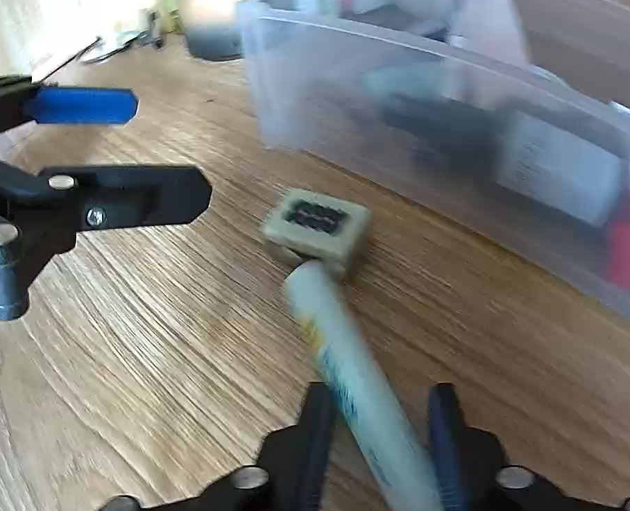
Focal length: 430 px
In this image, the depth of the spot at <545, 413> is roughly 12 cm.
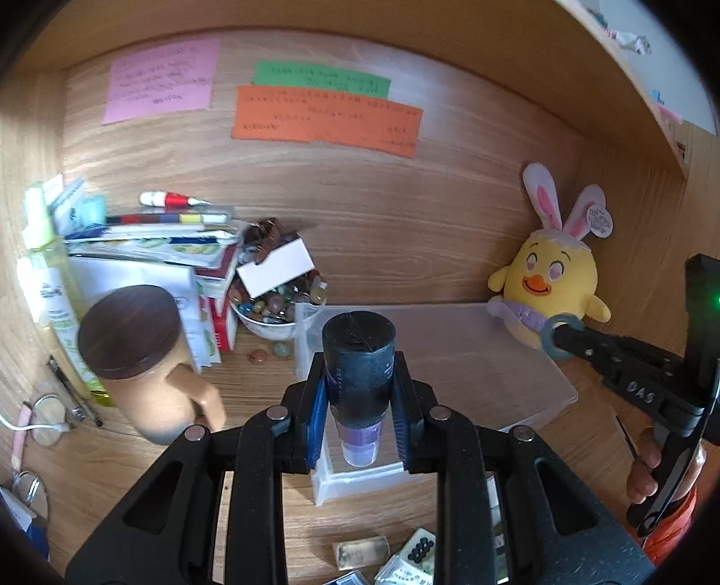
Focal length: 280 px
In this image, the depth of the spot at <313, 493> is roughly 17 cm.
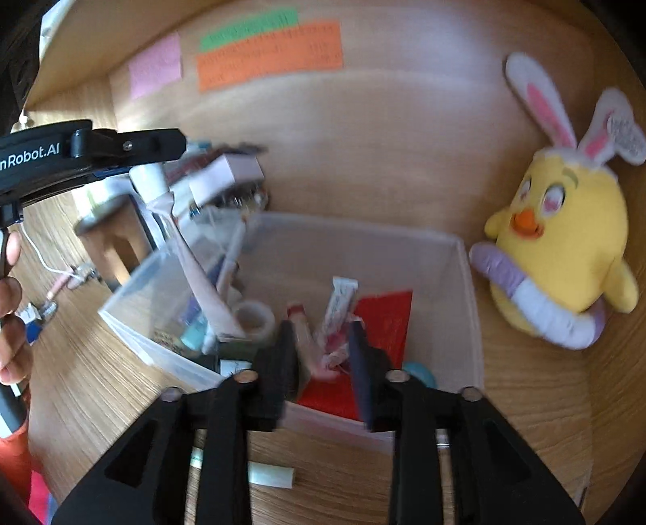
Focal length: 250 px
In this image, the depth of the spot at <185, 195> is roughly 29 cm.
